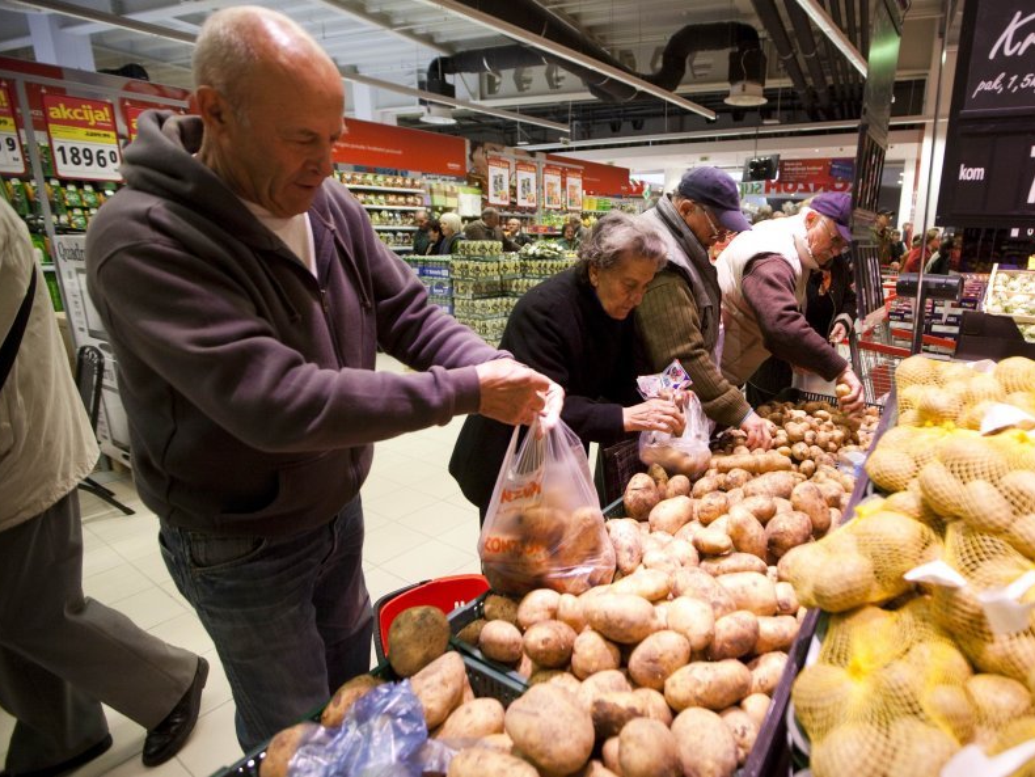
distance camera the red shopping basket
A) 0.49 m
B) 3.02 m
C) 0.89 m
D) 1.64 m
D
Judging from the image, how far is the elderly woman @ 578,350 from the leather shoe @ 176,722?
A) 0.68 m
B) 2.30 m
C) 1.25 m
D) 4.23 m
C
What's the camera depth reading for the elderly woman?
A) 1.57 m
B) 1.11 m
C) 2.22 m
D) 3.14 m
A
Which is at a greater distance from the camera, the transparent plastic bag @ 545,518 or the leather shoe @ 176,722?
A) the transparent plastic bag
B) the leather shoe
B
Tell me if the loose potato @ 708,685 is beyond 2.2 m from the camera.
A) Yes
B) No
B
